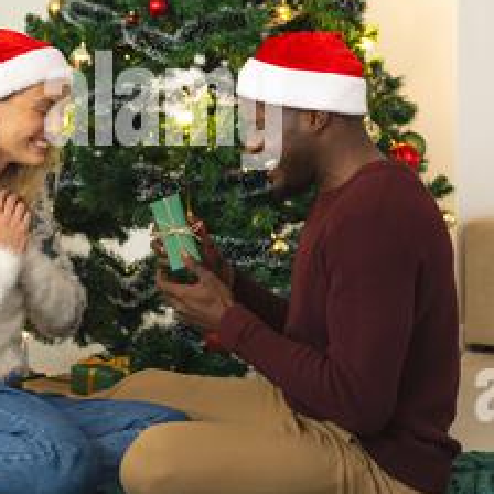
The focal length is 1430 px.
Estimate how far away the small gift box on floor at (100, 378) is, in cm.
378.9
